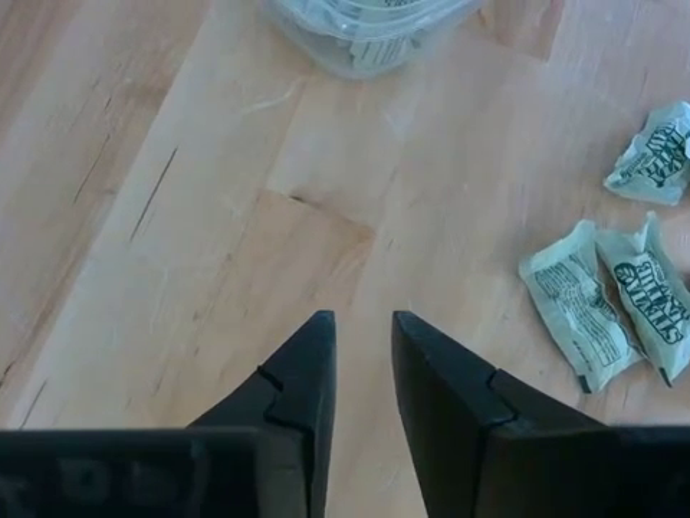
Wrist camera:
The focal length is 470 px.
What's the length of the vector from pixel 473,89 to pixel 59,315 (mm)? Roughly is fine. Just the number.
171
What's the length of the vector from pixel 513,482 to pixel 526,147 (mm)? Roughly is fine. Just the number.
154
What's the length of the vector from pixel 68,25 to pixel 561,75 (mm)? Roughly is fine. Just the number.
193
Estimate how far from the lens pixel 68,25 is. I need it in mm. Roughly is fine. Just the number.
169
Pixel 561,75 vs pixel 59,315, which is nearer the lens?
pixel 59,315
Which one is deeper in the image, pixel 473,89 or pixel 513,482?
pixel 473,89
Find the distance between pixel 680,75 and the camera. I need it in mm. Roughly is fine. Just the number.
200
